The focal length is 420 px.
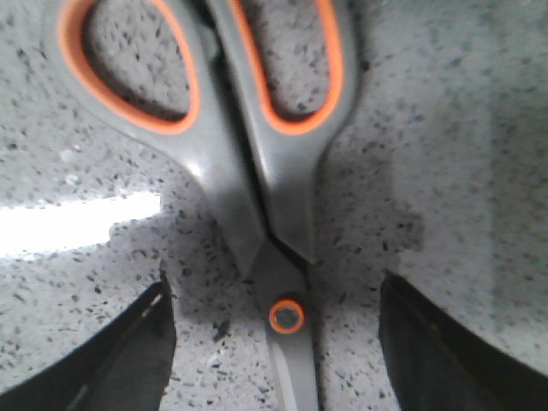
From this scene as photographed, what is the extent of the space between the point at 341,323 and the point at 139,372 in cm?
7.0

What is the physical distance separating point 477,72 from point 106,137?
0.358 feet

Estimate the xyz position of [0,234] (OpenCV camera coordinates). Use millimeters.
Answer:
(-82, 11, 126)

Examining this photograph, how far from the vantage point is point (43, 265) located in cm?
12.8

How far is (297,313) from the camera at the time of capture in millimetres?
127

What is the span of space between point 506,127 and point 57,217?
0.448 feet

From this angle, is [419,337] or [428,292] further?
[428,292]

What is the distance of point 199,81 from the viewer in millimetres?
111

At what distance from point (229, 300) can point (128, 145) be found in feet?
0.186

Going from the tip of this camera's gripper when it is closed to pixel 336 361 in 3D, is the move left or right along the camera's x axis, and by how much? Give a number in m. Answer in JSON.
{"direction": "right", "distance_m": 0.019}

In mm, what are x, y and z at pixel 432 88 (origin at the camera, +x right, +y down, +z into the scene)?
(45, -32, 123)

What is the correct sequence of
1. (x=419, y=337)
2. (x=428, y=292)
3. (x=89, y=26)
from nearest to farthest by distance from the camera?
(x=419, y=337) < (x=89, y=26) < (x=428, y=292)

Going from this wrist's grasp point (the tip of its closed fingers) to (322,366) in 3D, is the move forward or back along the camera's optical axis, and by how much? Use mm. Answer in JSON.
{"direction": "forward", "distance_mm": 23}

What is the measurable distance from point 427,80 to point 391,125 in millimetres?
16

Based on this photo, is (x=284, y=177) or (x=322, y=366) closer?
(x=284, y=177)

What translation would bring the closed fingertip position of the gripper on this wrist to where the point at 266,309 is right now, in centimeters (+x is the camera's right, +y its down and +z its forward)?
(-0.4, 0.3, 1.1)

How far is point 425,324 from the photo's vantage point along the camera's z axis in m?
0.088

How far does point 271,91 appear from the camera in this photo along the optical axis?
0.119m

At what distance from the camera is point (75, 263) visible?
0.422ft

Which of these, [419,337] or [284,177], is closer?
[419,337]

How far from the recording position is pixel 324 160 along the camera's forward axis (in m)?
0.126

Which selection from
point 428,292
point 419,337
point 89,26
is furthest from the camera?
point 428,292

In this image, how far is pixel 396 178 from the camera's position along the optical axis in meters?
0.128

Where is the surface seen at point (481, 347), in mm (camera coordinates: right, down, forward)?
(38, 28, 79)

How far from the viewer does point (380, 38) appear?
0.393ft

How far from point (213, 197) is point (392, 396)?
0.304 ft

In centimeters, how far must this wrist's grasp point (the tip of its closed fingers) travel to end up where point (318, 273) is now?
2.2
